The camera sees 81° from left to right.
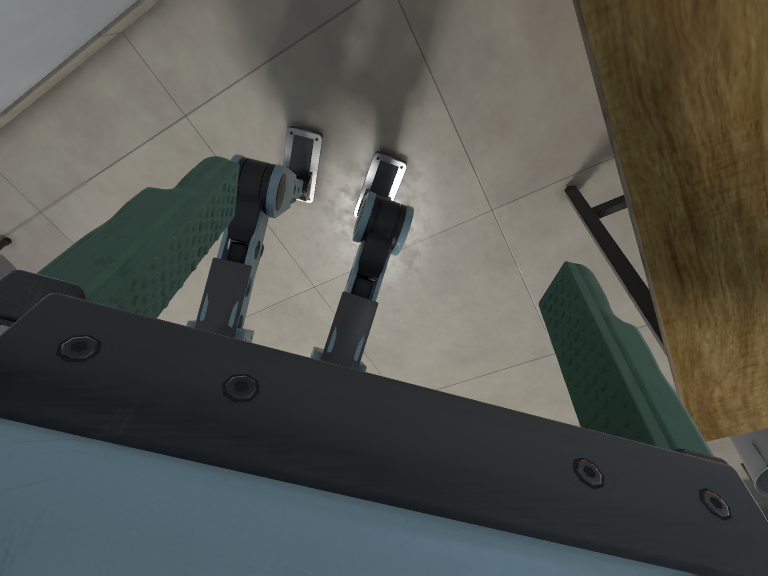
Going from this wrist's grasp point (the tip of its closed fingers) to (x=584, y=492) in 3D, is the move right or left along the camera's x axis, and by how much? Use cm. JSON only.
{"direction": "right", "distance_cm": 2.2}

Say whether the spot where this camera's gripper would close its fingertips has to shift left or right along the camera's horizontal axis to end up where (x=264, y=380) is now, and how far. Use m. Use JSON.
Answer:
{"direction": "left", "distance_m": 0.022}

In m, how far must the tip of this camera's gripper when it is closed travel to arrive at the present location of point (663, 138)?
0.352

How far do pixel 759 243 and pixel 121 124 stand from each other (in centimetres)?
134.9

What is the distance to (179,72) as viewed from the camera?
3.580 ft

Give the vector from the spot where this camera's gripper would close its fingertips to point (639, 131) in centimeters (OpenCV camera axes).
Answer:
(21.5, -11.8, 23.3)

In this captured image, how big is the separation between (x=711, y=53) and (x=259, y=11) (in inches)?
37.58

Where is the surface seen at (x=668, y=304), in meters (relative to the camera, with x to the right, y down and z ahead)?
(0.309, 0.018, 0.485)

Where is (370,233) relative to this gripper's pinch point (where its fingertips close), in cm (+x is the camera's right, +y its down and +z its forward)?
(-2.9, -7.7, 61.9)

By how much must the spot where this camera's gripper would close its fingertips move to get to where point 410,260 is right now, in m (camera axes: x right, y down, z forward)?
(0.075, -0.067, 1.205)

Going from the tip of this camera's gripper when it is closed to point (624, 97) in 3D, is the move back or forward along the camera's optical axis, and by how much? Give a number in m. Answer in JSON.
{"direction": "forward", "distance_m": 0.218}

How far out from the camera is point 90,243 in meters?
0.091

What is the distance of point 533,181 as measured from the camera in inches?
46.71

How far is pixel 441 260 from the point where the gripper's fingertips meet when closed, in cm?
121.0

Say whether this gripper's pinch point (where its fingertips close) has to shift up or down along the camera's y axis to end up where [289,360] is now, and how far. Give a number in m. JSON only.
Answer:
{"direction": "down", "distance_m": 0.027}

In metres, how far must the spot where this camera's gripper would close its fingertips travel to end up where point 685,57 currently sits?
0.346

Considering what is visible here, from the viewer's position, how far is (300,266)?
1398 mm

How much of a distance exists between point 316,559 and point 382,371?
5.321ft

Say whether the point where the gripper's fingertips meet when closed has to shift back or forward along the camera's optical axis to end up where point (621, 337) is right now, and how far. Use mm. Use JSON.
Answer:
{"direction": "back", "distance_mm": 31}

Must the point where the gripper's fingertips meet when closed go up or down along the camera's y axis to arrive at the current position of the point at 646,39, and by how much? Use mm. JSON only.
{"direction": "up", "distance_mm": 175}
